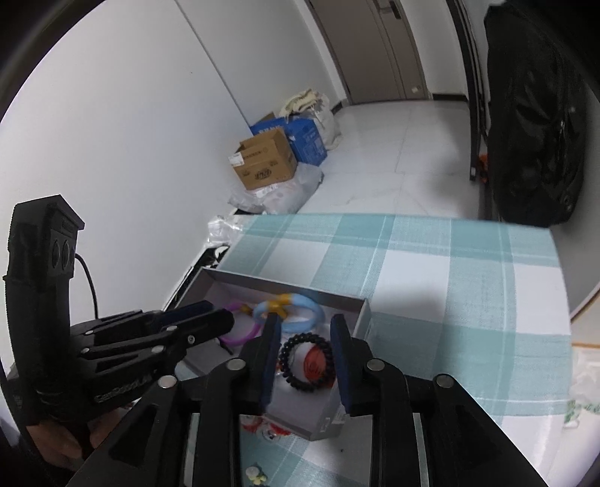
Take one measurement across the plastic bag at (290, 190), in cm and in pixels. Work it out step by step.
True size ≈ 43.1 cm
Edge pixels: (245, 210), (322, 176)
Size in the image = √((322 - 245)² + (210 - 176)²) = 84 px
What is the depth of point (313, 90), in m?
1.092
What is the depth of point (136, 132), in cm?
63.5
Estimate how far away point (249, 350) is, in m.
0.088
